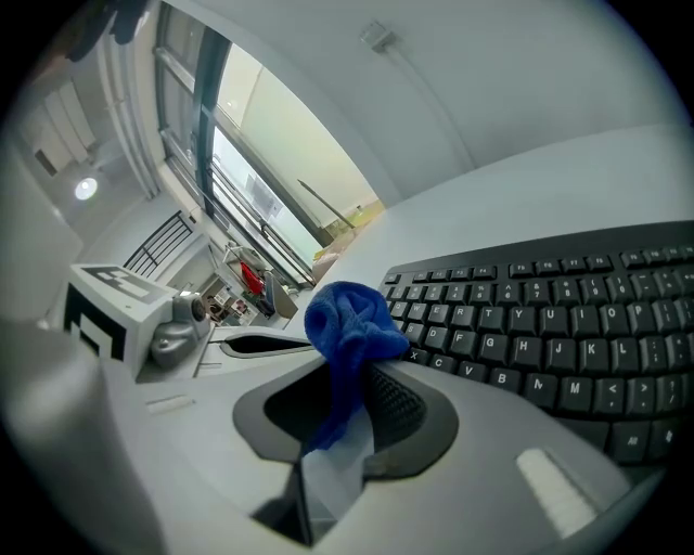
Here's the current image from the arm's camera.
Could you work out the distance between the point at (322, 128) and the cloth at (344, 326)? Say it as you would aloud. one hundred seventeen centimetres
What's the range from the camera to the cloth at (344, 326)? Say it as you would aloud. nine centimetres
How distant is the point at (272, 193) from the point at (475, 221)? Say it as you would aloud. one hundred sixty-eight centimetres
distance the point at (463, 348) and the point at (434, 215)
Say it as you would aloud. twenty-eight centimetres
